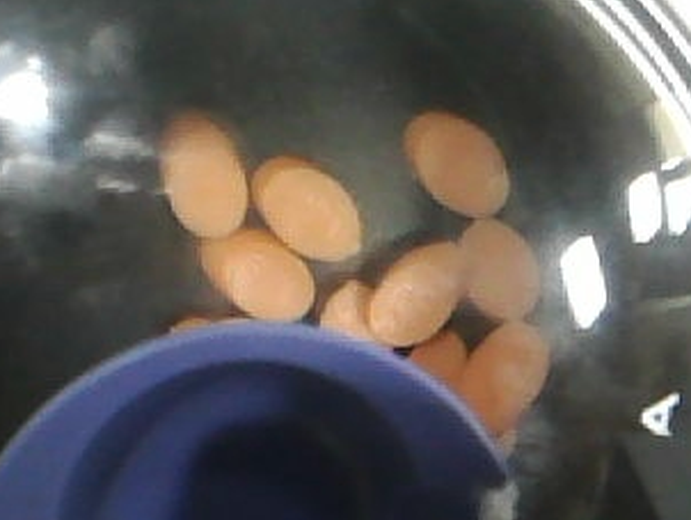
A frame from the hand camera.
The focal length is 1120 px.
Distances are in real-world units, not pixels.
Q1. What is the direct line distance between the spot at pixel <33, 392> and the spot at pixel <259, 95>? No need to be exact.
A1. 8 cm.

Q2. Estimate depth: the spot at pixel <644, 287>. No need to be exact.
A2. 19 cm.

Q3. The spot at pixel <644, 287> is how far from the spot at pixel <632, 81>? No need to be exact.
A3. 4 cm.

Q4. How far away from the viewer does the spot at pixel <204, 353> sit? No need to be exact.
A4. 11 cm.

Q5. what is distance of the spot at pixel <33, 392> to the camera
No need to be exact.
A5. 24 cm.

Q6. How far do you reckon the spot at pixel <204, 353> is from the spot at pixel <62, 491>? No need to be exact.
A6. 2 cm.

